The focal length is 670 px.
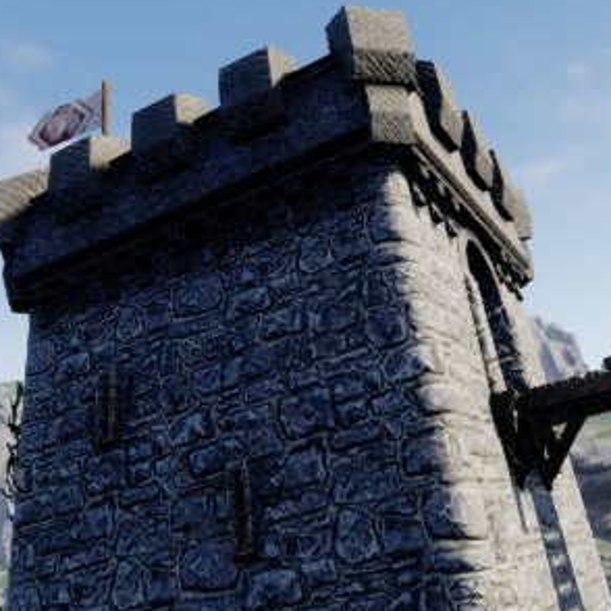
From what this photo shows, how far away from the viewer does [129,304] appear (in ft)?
50.1

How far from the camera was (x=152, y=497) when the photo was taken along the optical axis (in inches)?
537

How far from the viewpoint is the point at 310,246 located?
13102 mm

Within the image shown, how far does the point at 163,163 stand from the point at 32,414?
20.5ft

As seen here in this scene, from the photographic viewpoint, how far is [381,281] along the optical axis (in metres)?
12.1

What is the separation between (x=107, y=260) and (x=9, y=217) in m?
3.57

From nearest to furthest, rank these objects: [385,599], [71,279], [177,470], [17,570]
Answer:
[385,599]
[177,470]
[17,570]
[71,279]

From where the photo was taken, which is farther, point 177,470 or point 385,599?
point 177,470

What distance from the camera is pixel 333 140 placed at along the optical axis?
1277 cm

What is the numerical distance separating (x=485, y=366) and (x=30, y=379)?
10.2 m

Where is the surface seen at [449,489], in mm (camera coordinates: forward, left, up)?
(10724, -2264, -2752)

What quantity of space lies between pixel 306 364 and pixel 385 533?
3106mm

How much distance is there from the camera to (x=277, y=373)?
1281 centimetres

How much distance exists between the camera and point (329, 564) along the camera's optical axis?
11.4 m

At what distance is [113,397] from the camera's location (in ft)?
47.8

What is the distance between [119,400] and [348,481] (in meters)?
5.49

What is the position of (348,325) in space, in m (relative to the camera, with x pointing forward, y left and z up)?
(12.26, -0.80, -0.30)

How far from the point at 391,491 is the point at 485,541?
1574 mm

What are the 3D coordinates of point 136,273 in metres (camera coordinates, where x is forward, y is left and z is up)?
(15.44, 3.75, 0.82)

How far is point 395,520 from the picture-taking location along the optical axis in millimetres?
11020

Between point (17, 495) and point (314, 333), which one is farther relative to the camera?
point (17, 495)

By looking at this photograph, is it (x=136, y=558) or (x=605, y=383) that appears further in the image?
(x=136, y=558)

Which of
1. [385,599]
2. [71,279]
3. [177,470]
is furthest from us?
[71,279]
